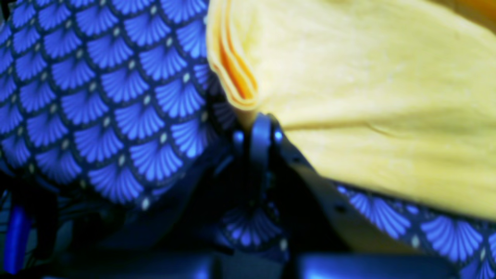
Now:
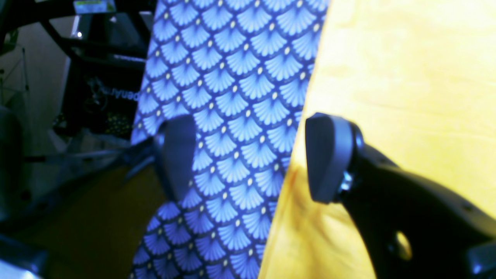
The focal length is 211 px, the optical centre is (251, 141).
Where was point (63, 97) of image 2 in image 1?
out of view
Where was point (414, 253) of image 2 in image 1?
on the gripper
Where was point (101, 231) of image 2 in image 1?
on the gripper
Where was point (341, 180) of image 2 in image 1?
moved
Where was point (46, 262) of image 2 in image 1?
on the gripper
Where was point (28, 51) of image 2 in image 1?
out of view
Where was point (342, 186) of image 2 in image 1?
moved
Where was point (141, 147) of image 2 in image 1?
on the gripper
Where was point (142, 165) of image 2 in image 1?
on the gripper
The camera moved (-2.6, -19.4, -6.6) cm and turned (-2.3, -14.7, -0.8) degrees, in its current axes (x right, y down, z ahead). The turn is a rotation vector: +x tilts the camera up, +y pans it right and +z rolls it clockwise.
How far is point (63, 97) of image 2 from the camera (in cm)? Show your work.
Match in image 1: out of view, so can't triangulate
Depth by eye ≈ 92.7 cm
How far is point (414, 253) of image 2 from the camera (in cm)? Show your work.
Match in image 1: it moves with the camera, so can't triangulate
Depth by eye ≈ 5.6 cm
